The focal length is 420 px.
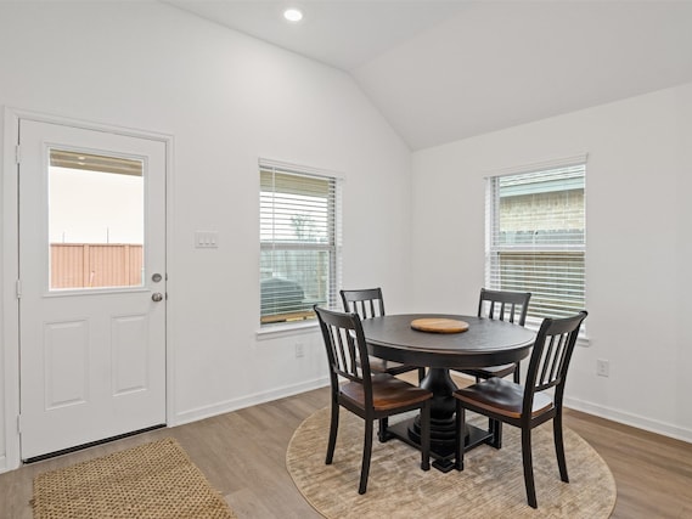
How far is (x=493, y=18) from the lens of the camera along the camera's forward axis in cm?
305

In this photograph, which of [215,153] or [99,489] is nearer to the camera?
[99,489]

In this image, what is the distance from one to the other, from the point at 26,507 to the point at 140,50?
9.10 feet

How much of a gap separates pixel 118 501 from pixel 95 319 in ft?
3.74

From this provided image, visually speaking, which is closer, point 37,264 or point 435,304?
point 37,264

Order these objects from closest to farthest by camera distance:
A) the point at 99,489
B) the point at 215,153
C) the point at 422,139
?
1. the point at 99,489
2. the point at 215,153
3. the point at 422,139

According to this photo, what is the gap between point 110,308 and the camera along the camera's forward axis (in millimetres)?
2822

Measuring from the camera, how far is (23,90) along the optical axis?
2.52m

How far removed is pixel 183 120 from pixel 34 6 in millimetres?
994

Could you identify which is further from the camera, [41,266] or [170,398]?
[170,398]

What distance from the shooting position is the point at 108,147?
110 inches

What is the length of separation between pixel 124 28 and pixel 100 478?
9.17ft

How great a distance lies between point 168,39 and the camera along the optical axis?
3.05m

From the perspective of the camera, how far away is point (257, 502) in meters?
2.14

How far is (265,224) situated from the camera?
3.58 meters

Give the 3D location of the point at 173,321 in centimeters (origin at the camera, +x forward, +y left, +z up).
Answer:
(307, 124, -45)

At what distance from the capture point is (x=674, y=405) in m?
2.83

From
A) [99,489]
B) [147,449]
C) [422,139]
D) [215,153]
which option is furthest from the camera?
[422,139]

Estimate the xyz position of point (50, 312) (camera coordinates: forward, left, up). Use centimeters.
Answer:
(261, 179, -32)

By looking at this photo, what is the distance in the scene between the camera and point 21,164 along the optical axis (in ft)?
8.21

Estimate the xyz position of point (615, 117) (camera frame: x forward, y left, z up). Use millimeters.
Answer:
(3103, -2008, 1058)

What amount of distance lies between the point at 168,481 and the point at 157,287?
1.28m

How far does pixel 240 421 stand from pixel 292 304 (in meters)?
1.07
